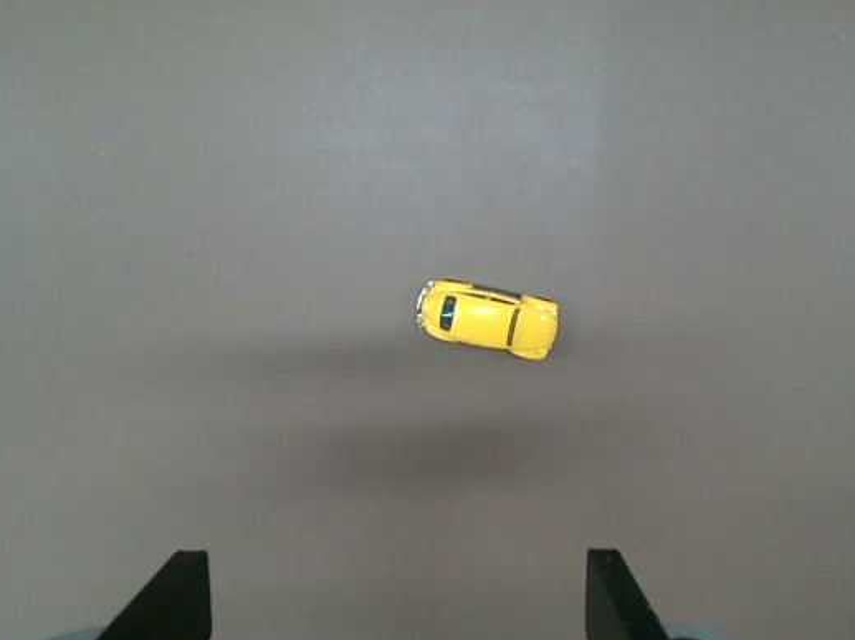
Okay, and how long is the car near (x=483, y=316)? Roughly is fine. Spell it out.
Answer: Eleven centimetres.
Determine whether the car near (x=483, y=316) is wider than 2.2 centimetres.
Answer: Yes.
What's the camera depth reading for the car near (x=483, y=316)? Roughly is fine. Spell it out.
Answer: Forty-seven centimetres.
